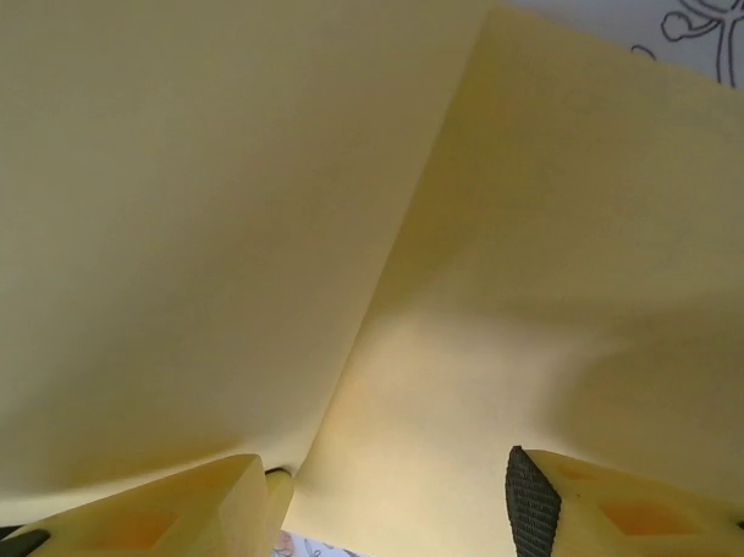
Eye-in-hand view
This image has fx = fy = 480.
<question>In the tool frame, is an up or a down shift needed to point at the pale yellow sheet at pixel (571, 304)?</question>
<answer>up</answer>
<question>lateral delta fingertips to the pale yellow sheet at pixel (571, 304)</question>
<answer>1.4 in to the right</answer>
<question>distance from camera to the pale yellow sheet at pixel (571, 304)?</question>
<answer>3.7 in</answer>
